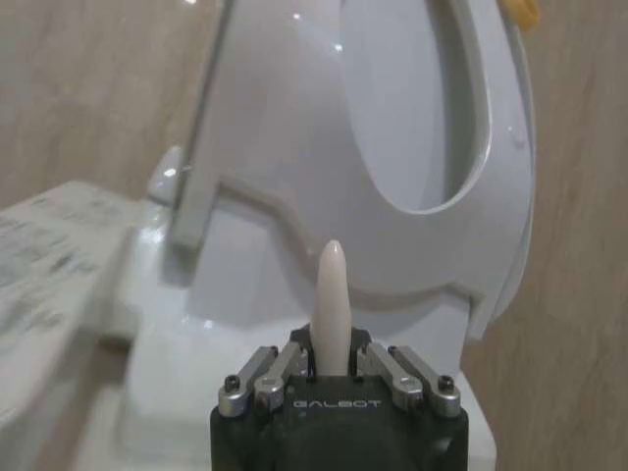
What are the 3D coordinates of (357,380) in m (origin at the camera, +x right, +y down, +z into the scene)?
(0.017, 0.044, 0.132)

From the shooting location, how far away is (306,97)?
0.879 ft

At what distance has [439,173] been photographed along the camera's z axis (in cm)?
41.7

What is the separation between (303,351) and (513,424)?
570 mm

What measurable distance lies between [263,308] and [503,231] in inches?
11.09

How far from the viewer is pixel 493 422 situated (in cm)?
58.7

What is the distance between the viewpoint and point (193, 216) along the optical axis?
0.260m

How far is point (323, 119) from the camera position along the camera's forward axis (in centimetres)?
27.5

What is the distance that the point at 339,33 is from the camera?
0.911ft

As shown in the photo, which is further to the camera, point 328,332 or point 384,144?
point 384,144

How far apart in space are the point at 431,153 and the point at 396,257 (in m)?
0.148

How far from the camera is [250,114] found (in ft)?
0.838

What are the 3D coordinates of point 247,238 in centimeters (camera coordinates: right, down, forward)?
(-6.1, 0.1, 28.3)

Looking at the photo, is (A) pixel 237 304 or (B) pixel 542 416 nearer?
(A) pixel 237 304

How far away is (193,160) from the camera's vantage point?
0.248 m

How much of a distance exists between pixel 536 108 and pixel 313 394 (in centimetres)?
75.9

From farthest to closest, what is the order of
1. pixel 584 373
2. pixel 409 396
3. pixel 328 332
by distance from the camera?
pixel 584 373, pixel 328 332, pixel 409 396

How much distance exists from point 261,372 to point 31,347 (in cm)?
8.2

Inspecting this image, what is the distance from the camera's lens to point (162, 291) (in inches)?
10.48

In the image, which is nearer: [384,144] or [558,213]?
[384,144]

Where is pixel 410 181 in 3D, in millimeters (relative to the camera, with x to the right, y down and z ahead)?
(118, -54, 401)

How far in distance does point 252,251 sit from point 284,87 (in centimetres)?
10.8

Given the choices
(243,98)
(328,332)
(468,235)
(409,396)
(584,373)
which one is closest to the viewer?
(409,396)
